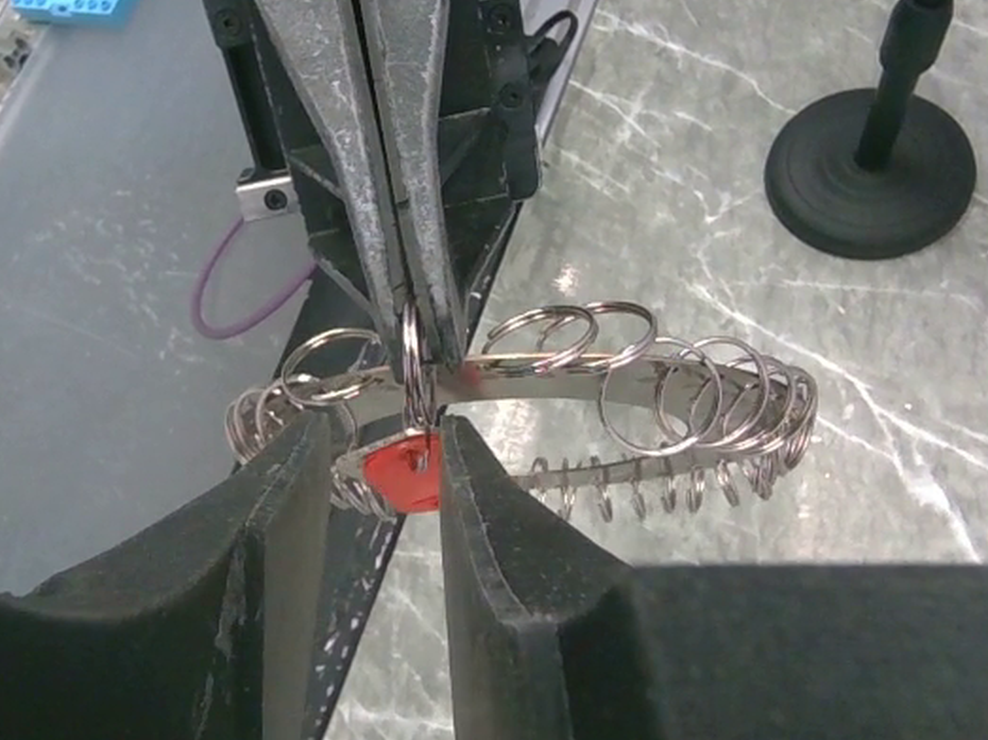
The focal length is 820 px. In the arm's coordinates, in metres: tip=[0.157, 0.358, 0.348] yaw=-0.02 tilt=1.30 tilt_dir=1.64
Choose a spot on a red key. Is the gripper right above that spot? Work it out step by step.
Red key: pixel (405, 465)
Going straight down, the gripper lands at: (412, 460)
Offset right in the picture: about -0.002 m
Offset up in the picture: about 0.000 m
Picture right, in the arm's axes = (cos(yaw), sin(yaw)) = (cos(-0.02), sin(-0.02)) = (1.000, -0.020)
Picture up, in the arm's axes = (-sin(yaw), cos(yaw)) = (0.020, 1.000)
Move = offset right * picture right + offset up * picture up = -0.002 * (1.000, -0.020) + 0.000 * (0.020, 1.000) = (-0.002, 0.000) m
New position = tip + move = (0.157, 0.358) + (-0.002, 0.000) = (0.155, 0.358) m
Distance to move = sqrt((-0.002)^2 + 0.000^2) = 0.002 m
Lined up (within 0.02 m)? 0.002 < 0.02, so yes
